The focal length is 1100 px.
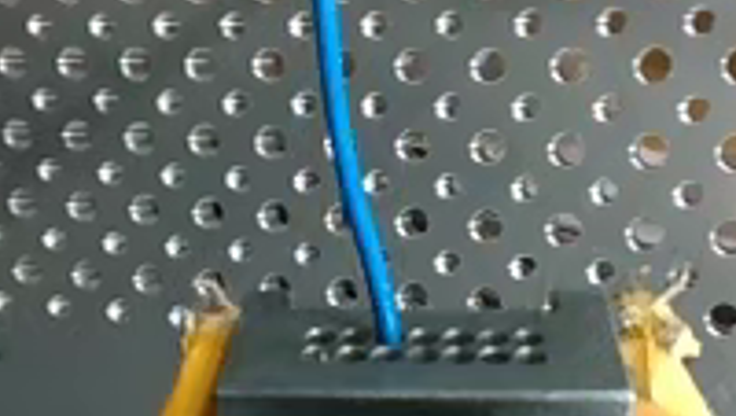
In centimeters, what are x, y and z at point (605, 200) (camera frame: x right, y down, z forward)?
(6.0, -0.2, 27.7)

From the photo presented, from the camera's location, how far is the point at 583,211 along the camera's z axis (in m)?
0.277

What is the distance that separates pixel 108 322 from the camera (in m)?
0.331

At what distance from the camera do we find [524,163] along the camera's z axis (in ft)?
0.921

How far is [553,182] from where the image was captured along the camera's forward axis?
0.279 m

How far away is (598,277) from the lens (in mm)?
280

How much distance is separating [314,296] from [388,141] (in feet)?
0.156

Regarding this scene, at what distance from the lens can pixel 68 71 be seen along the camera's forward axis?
326 millimetres

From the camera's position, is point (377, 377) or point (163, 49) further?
point (163, 49)

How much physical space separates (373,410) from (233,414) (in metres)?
0.014

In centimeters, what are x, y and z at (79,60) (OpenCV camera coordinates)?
(-8.2, -4.1, 32.7)

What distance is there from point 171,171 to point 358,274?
0.062 metres

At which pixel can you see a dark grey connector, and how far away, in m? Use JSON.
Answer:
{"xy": [417, 369], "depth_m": 0.111}

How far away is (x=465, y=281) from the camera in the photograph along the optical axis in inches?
11.44

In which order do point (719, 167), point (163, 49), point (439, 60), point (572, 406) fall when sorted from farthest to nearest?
point (163, 49)
point (439, 60)
point (719, 167)
point (572, 406)

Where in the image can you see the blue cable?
(344, 112)

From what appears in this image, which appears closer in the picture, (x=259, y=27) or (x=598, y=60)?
(x=598, y=60)

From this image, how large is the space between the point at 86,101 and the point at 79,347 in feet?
0.241

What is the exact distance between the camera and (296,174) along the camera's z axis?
11.95 inches
